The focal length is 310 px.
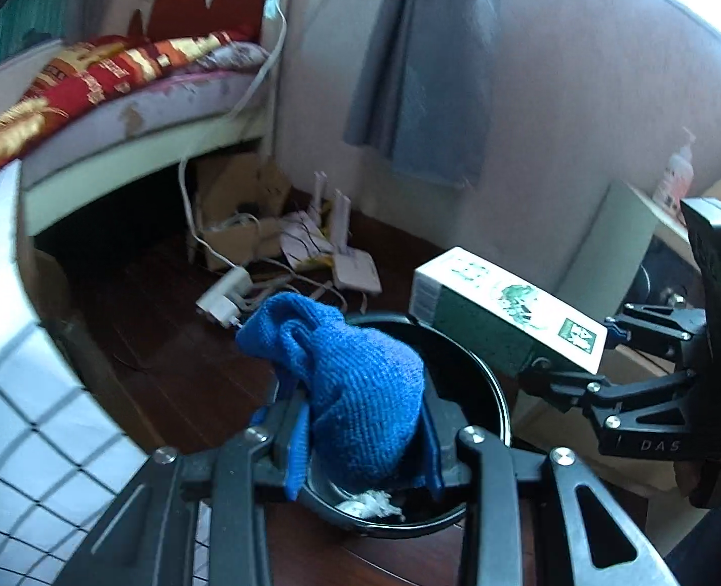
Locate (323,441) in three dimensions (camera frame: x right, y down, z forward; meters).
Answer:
(-0.012, 0.047, 0.089)

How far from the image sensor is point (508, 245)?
70.2cm

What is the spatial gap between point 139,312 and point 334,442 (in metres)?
0.727

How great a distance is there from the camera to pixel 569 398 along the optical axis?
0.125 metres

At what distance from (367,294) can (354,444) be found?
66.4 centimetres

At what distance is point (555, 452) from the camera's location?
0.209ft

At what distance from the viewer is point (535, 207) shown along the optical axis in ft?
2.018

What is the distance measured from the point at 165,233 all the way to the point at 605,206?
119.0 centimetres

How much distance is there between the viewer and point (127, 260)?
2.370ft

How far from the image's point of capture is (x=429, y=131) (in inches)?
19.17

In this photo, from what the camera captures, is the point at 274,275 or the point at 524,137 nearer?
the point at 524,137

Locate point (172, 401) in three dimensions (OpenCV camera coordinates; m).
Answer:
(-0.346, 0.198, 0.470)

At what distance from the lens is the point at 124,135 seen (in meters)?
0.459

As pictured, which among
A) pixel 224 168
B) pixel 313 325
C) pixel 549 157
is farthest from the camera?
pixel 224 168

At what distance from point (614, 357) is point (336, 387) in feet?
1.327

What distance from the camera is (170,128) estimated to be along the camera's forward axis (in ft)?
1.845

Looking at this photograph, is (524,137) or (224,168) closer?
(524,137)

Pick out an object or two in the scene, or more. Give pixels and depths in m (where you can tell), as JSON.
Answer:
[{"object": "black bin", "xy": [474, 362]}, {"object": "blue cloth", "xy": [352, 383], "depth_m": 0.088}]
